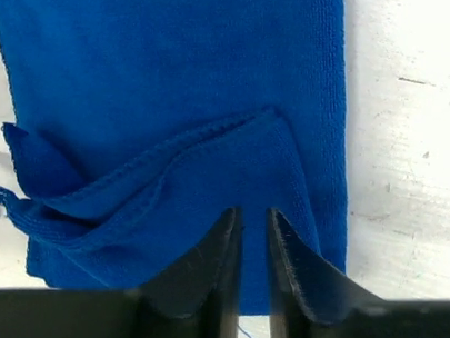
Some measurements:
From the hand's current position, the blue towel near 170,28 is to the left.
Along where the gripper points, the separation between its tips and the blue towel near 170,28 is 6.6 cm.
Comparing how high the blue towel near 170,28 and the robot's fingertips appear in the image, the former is higher.
